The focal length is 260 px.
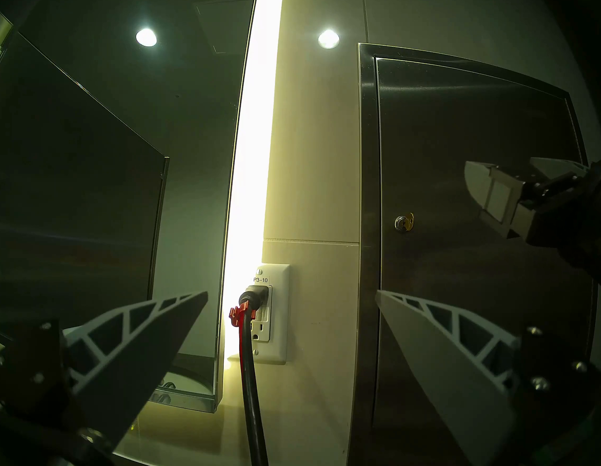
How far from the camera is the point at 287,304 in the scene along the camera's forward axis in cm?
31.1

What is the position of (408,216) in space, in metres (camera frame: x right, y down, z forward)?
(0.138, -0.021, 0.323)

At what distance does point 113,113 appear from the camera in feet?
0.98

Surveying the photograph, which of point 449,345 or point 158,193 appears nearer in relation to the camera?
point 449,345

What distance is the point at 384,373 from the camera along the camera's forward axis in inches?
11.82

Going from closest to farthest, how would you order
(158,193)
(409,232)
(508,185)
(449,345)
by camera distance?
(449,345)
(508,185)
(158,193)
(409,232)

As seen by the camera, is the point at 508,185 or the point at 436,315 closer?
the point at 436,315

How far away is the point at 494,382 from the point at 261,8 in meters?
0.53

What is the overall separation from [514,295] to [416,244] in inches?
6.20

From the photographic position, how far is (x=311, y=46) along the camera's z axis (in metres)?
0.36

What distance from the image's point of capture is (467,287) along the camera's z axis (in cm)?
31.2

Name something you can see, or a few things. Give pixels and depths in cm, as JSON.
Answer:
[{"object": "wall outlet", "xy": [271, 312], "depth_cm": 30.8}]

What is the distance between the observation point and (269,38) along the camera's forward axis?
36.0cm

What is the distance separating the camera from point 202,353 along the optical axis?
0.822ft

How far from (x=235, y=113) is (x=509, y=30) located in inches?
21.80

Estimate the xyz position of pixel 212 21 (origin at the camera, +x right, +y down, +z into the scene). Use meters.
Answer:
(-0.119, -0.290, 0.301)

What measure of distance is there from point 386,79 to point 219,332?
39.4cm

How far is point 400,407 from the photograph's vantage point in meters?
0.29
